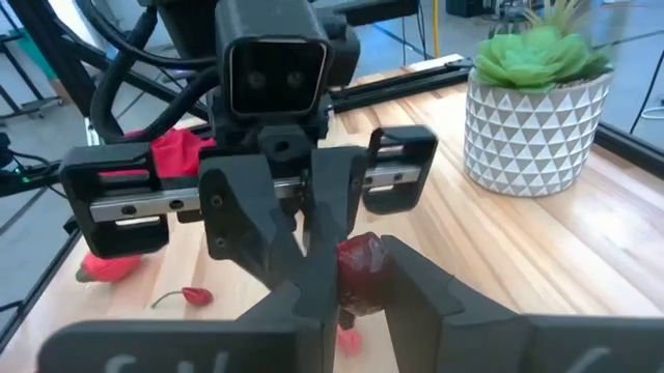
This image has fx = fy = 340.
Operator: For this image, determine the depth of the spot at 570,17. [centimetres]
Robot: The camera is 33.0 cm from the spot at 570,17.
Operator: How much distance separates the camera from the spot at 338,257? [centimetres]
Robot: Estimated at 9.4 cm.
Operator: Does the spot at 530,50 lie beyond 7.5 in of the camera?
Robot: yep
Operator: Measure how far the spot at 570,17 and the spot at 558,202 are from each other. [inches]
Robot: About 7.4 in, straight-line.
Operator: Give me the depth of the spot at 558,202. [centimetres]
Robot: Looks like 36.3 cm.
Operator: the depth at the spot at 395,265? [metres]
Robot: It's roughly 0.086 m from the lens.
